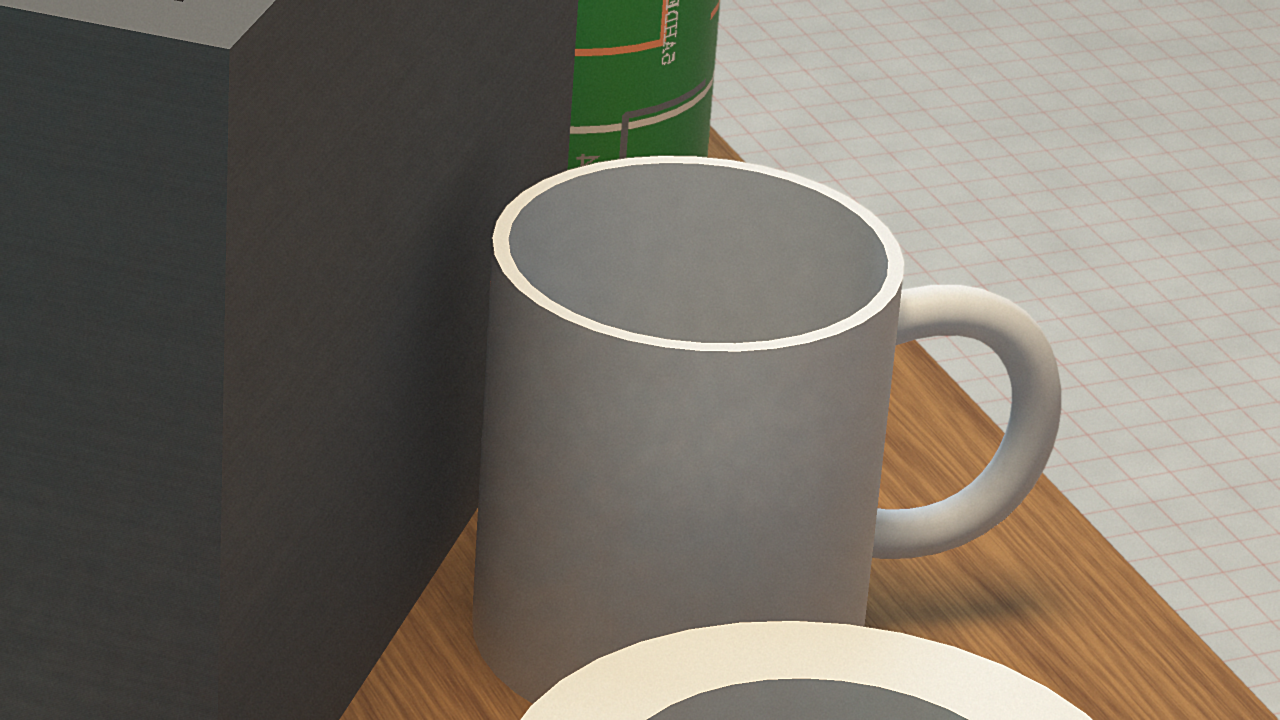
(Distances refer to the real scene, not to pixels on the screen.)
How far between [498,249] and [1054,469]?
5.355 feet

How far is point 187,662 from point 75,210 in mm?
86

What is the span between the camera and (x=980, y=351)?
2.496m

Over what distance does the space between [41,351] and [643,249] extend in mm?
167

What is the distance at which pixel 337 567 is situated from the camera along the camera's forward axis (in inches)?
30.00

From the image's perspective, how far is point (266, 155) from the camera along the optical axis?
0.674 m

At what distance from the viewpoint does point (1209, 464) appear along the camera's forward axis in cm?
239.5

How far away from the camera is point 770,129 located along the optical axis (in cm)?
274.3

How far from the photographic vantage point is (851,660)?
28.59 inches

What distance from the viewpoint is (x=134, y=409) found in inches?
26.91

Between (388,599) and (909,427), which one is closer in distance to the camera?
(388,599)

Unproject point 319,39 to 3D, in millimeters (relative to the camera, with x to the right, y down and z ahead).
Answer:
(-54, -54, 689)

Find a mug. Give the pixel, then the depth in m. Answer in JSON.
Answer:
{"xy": [709, 436], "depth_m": 0.751}

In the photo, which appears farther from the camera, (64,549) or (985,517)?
(985,517)

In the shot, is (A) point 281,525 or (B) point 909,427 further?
(B) point 909,427

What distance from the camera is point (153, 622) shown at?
2.307 ft

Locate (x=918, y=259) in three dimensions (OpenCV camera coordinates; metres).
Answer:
(0.177, -0.064, 2.595)

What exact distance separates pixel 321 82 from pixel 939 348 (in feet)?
5.961
